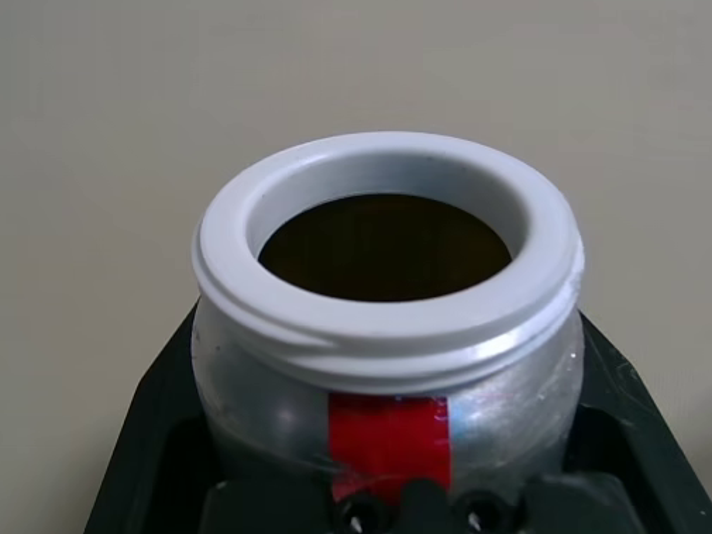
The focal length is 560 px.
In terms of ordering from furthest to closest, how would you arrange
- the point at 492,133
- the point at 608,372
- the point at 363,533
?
the point at 492,133
the point at 608,372
the point at 363,533

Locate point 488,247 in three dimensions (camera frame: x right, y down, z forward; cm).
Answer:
(2.2, -0.3, 9.3)

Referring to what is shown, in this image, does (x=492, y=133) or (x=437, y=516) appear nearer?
(x=437, y=516)

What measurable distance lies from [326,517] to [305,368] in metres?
0.017

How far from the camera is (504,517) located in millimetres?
62

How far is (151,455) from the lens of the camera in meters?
0.074

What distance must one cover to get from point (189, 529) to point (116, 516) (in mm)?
13

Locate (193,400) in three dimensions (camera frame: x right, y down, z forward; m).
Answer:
(-0.024, 0.020, 0.083)

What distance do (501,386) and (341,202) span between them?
0.043m

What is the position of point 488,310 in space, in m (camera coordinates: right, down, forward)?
(0.016, 0.005, 0.069)

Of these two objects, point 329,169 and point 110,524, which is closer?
point 110,524

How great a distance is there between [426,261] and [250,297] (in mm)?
41

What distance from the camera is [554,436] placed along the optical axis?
0.255 feet

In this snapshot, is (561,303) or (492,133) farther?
(492,133)

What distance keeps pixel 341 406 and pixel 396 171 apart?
0.143 feet

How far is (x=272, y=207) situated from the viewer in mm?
91

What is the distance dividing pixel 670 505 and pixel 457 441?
26mm

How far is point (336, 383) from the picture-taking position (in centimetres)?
6.8

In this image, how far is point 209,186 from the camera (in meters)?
0.252

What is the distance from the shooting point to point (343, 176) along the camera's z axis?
0.096 m

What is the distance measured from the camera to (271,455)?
7.4 cm

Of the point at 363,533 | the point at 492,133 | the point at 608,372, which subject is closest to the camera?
the point at 363,533

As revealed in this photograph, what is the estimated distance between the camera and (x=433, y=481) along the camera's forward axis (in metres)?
0.065
